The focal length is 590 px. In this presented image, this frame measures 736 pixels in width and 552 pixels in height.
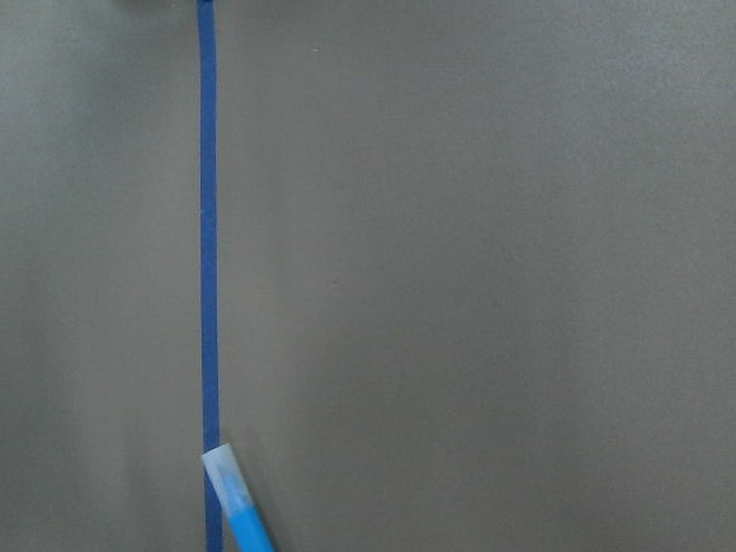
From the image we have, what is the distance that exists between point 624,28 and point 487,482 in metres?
0.228

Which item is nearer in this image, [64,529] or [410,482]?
[410,482]

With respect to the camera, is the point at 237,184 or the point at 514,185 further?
the point at 237,184

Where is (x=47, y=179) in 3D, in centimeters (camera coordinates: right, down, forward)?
(-20.0, -6.0, 36.0)

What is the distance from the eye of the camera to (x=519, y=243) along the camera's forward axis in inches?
11.32

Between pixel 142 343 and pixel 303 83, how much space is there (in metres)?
0.174

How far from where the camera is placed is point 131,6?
1.149ft

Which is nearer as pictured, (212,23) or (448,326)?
(448,326)

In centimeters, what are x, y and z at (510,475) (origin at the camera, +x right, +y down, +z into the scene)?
(6.8, 9.6, 28.3)

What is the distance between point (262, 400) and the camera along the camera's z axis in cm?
31.6

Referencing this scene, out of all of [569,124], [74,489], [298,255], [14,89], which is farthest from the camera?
[14,89]

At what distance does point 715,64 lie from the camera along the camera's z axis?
27.0cm

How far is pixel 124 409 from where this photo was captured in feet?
1.106

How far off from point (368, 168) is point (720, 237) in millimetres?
168

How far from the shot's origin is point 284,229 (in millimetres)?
318

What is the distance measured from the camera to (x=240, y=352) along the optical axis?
0.321 metres

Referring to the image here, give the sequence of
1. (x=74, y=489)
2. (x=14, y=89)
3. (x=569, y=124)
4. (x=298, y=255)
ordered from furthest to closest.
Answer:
1. (x=14, y=89)
2. (x=74, y=489)
3. (x=298, y=255)
4. (x=569, y=124)

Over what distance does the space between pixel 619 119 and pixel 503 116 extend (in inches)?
2.12

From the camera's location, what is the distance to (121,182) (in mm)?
346

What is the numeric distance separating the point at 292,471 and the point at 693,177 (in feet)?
0.799

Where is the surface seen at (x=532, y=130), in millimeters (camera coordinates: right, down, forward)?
(81, -72, 289)

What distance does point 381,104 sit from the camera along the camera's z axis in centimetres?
30.8

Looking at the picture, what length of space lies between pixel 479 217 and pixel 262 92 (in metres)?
0.140
